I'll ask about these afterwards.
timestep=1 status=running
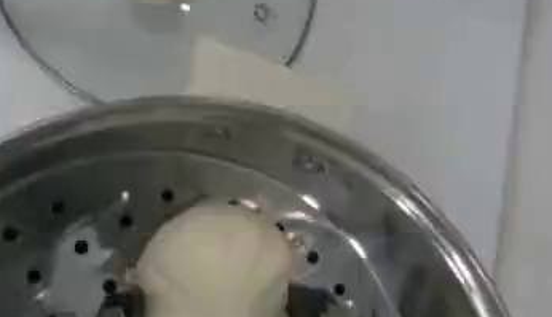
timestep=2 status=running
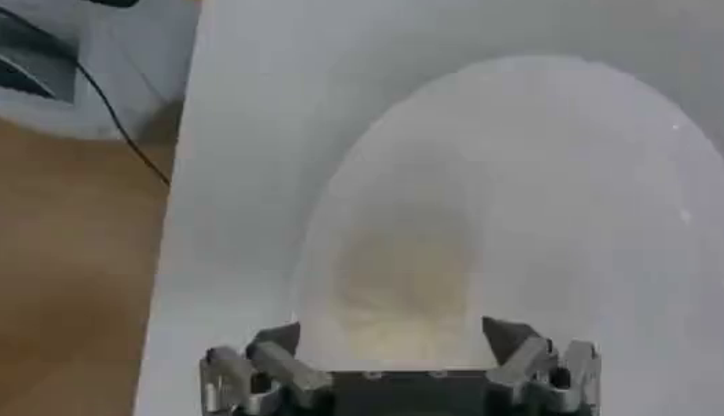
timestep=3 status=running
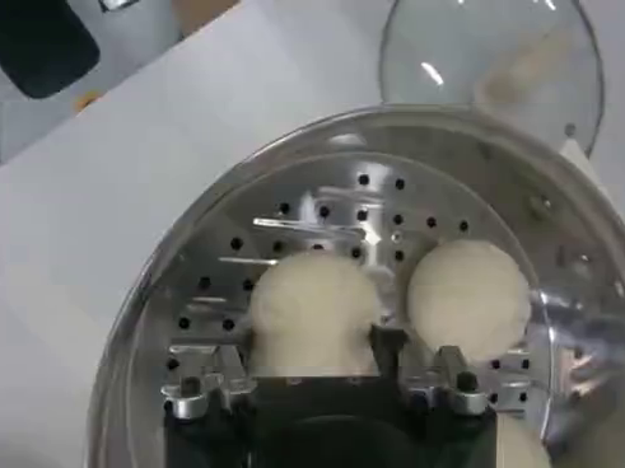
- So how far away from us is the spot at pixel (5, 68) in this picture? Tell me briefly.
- 0.732 m from the camera.
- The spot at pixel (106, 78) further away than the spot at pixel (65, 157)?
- Yep
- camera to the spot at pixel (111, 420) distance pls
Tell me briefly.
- 0.195 m, roughly.
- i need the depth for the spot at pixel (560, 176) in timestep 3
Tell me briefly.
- Somewhere near 0.217 m.
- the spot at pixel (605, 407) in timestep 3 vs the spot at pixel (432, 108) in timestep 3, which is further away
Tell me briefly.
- That would be the spot at pixel (605, 407) in timestep 3.
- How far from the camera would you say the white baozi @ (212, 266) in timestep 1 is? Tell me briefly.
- That's 0.181 m.
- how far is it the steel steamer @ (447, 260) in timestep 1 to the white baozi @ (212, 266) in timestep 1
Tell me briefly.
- approx 0.105 m
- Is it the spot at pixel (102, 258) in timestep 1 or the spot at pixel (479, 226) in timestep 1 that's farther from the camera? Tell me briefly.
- It would be the spot at pixel (479, 226) in timestep 1.
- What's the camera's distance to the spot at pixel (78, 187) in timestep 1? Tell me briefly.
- That's 0.233 m.
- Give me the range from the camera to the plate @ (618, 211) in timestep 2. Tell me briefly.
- Estimated at 0.296 m.
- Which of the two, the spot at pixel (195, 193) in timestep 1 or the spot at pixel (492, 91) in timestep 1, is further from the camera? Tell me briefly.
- The spot at pixel (492, 91) in timestep 1 is further.
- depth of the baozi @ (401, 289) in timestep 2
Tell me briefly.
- Maybe 0.282 m.
